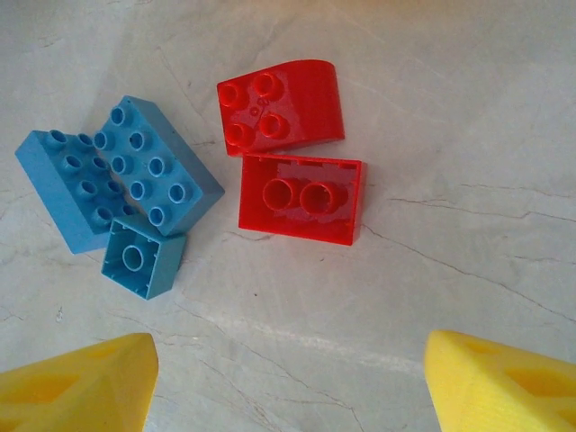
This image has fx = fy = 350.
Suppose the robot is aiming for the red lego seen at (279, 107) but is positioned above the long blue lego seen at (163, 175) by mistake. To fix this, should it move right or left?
right
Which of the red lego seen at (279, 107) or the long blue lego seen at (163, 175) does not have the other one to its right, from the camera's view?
the red lego
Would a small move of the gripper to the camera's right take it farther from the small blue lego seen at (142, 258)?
yes
